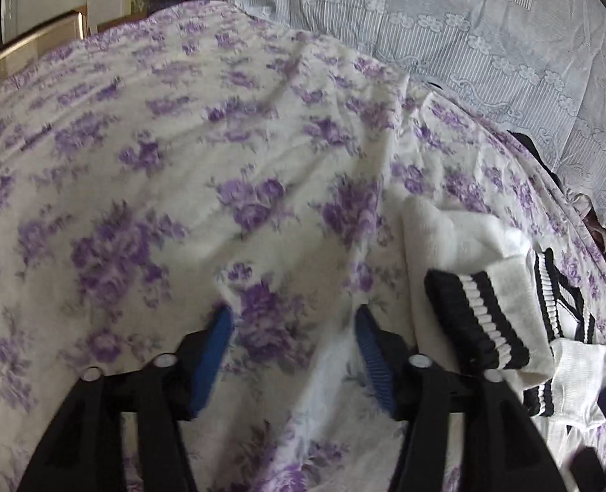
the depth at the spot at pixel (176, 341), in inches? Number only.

4.1

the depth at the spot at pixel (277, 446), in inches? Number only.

3.2

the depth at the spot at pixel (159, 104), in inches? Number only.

8.0

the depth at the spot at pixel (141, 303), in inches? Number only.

4.2

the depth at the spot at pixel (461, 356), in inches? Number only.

4.4

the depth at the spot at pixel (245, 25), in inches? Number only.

16.3

